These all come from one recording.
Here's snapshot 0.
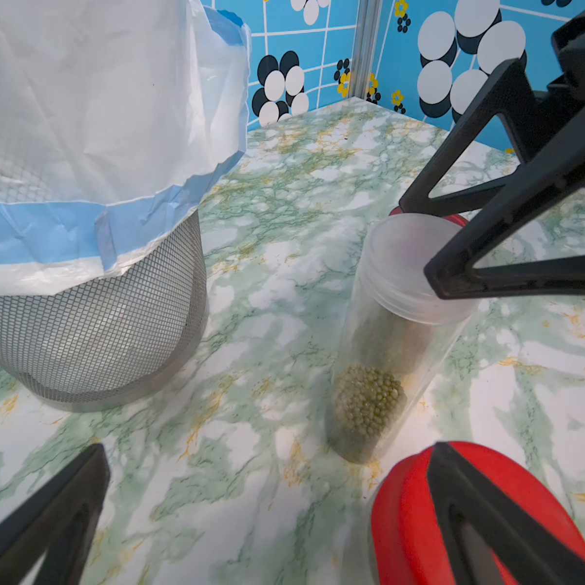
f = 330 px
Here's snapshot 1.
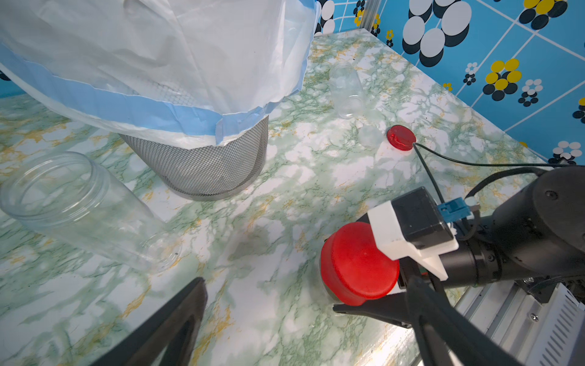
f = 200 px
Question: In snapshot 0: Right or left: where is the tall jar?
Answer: right

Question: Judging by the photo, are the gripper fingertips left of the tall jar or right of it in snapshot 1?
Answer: right

